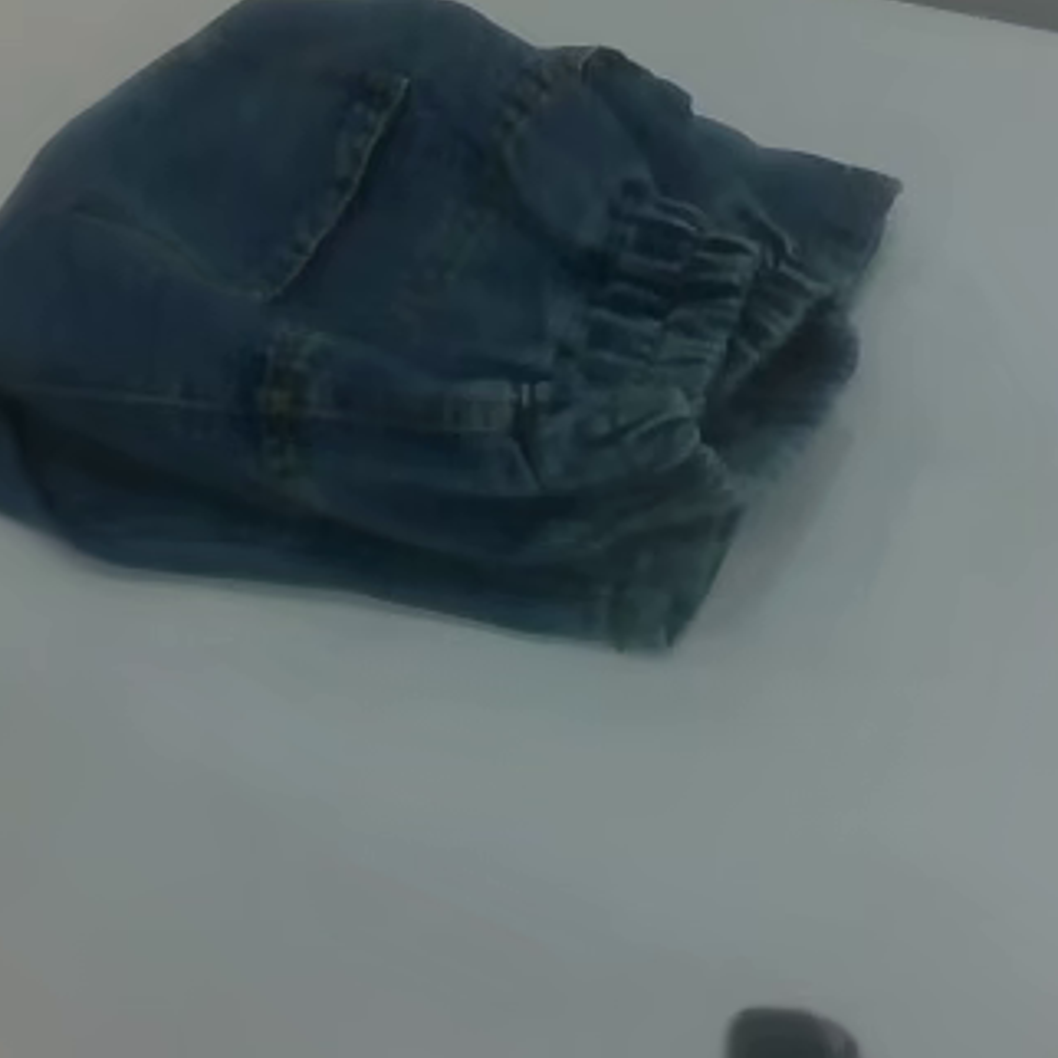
the table near (x=156, y=957) / the pants near (x=317, y=333) distance - 0.18 m.
the pants near (x=317, y=333) est. width - 0.25 m.
sensor-to-pants near (x=317, y=333) distance - 0.56 m.
